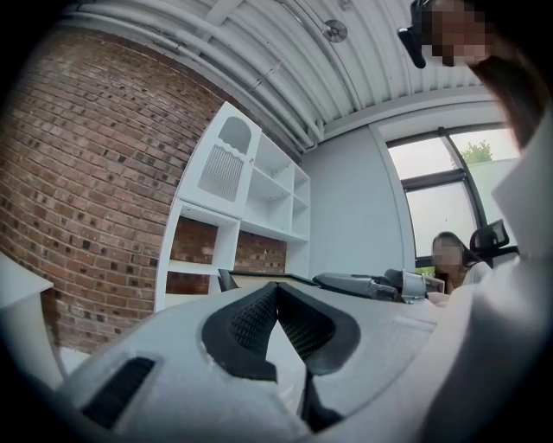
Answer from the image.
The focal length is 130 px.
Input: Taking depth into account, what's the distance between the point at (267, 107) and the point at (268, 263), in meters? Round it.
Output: 1.60
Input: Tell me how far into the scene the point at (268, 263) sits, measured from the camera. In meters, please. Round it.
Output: 1.11
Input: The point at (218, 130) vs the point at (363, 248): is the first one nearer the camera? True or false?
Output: True
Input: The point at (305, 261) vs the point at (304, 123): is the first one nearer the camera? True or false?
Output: True
